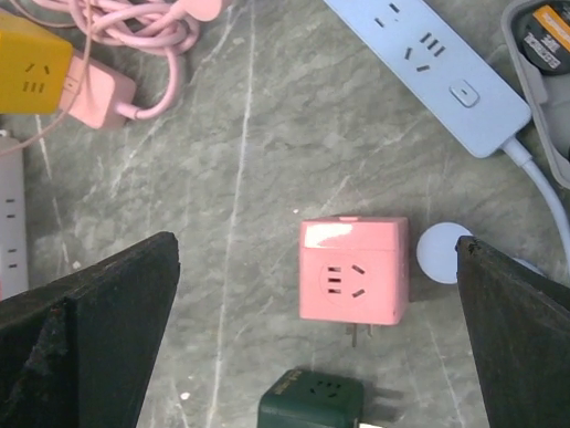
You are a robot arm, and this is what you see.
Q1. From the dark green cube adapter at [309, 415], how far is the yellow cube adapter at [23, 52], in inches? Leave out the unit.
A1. 12.2

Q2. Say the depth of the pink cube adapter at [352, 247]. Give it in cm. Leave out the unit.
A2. 27.7

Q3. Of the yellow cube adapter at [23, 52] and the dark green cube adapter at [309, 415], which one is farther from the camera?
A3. yellow cube adapter

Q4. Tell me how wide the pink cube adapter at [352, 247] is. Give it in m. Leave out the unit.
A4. 0.063

